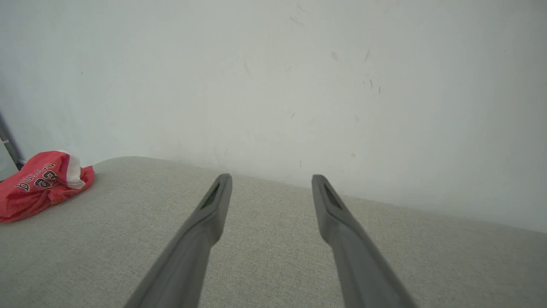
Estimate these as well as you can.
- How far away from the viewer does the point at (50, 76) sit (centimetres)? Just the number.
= 76.8
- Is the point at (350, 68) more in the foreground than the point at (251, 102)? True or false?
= True
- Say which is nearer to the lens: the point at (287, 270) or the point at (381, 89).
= point at (287, 270)
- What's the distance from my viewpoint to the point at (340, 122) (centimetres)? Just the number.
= 47.4
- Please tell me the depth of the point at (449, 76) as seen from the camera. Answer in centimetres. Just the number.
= 36.9
